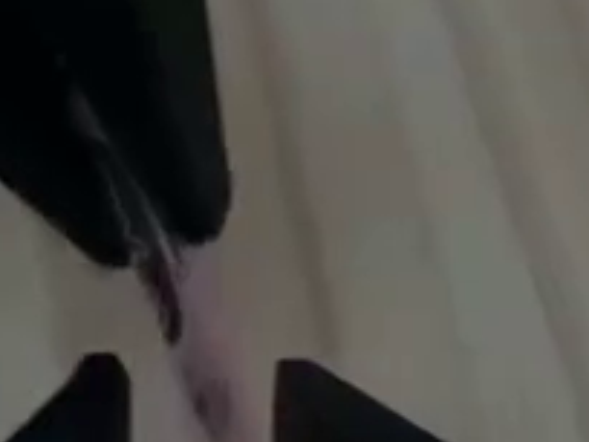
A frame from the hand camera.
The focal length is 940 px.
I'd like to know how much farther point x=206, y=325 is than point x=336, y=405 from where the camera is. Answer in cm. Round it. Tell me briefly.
The gap is 8 cm.

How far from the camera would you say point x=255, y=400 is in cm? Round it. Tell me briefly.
I'd say 17 cm.

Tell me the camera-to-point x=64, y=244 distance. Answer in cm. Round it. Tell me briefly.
Close to 18 cm.

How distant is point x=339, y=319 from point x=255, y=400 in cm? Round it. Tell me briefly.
Looks like 2 cm.

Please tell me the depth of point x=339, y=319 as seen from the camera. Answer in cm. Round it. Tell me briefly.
Roughly 17 cm from the viewpoint.

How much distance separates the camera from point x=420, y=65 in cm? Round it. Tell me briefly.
Roughly 18 cm from the viewpoint.

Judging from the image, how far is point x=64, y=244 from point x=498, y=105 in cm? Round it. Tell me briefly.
Approximately 8 cm.

